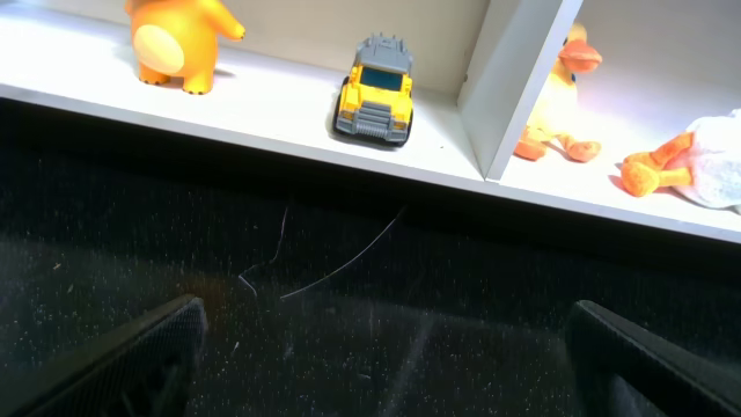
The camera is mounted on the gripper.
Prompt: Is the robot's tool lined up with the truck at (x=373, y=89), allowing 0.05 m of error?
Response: Yes

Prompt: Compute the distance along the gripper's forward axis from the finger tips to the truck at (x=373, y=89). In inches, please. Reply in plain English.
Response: Projected onto the approach axis, the distance from the fingertips to the truck at (x=373, y=89) comes to 8.8 in.

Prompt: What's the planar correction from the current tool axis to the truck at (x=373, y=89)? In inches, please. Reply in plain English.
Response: The in-plane displacement from the gripper axis to the truck at (x=373, y=89) amounts to 0.2 in to the left and 1.1 in up.

